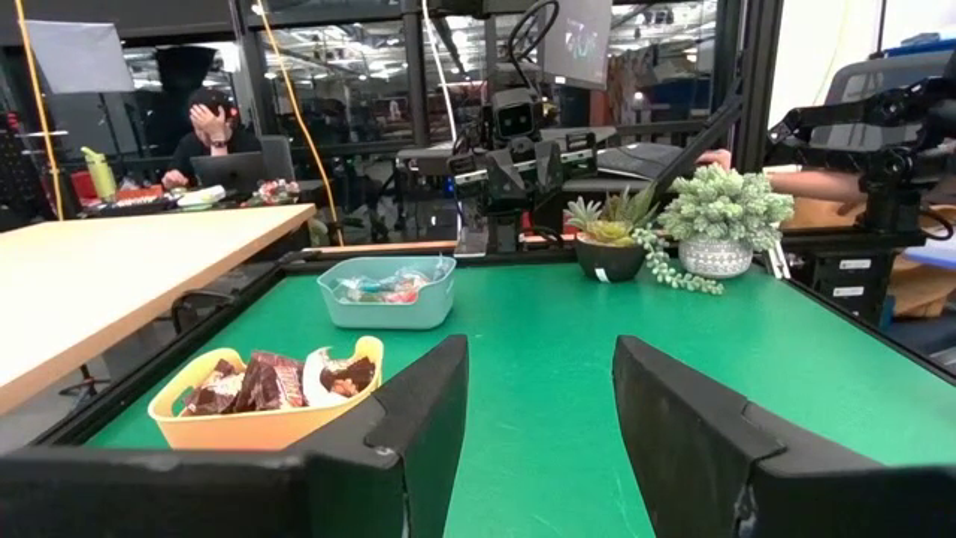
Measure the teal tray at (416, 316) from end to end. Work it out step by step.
Actual size ≈ 14.8 cm
Endpoints: (321, 292), (451, 292)
Size in the image = 451 - 321 = 130 px
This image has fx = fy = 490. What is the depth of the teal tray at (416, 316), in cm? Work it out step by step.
Distance = focal length · actual size / size in the image = 490 · 14.8 / 130 = 55.8 cm
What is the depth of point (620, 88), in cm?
336.9
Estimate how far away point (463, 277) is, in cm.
71.4
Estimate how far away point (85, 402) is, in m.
0.42
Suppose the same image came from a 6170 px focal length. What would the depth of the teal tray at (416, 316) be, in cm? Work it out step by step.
Distance = focal length · actual size / size in the image = 6170 · 14.8 / 130 = 702.4 cm
